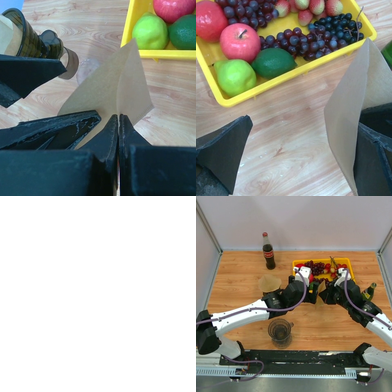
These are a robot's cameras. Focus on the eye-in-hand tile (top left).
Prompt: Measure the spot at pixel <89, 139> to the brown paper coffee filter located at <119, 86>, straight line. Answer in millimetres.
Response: roughly 50 millimetres

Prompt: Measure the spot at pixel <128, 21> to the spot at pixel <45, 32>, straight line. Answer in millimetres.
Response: roughly 160 millimetres

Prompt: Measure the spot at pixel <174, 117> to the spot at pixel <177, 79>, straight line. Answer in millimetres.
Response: roughly 75 millimetres

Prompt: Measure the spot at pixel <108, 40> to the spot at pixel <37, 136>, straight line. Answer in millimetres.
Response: roughly 376 millimetres

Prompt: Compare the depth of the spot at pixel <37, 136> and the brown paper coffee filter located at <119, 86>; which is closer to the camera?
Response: the spot at pixel <37, 136>

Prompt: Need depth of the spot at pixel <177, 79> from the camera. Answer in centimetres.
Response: roughly 32.7 centimetres

